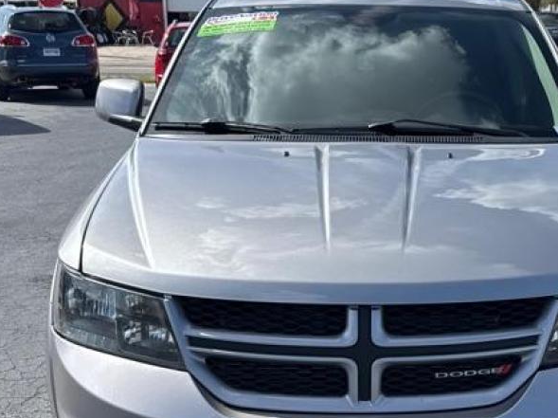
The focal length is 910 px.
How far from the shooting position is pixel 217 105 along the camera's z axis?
12.2 ft

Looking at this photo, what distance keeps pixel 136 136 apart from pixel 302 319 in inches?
62.2

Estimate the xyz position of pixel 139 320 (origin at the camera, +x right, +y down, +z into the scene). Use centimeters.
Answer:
(-36, 30, 245)

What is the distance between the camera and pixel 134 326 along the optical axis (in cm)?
246

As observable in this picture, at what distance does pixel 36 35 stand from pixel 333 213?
16184 mm

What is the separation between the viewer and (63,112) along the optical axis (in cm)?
1661

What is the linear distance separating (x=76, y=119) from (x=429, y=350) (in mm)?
13780

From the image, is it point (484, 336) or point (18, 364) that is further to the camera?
point (18, 364)

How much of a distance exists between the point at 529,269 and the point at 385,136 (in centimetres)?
118

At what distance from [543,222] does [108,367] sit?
50.4 inches

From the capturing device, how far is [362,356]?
2.24m

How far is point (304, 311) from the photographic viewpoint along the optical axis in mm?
2289

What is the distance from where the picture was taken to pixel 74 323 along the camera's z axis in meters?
2.61

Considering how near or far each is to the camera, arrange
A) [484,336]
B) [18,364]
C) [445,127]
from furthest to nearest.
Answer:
[18,364] → [445,127] → [484,336]

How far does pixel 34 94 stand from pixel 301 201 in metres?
18.1

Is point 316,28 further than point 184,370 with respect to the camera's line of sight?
Yes

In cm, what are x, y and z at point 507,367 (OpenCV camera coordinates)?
(59, 41, 227)

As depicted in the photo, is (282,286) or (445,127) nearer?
(282,286)

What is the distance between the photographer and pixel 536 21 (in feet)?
13.7

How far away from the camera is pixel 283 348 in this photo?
2.27m

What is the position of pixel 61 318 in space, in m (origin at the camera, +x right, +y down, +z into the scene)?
(-0.61, 0.31, 2.65)

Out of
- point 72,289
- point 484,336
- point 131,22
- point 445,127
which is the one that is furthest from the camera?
point 131,22

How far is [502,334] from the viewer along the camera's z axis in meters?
2.26
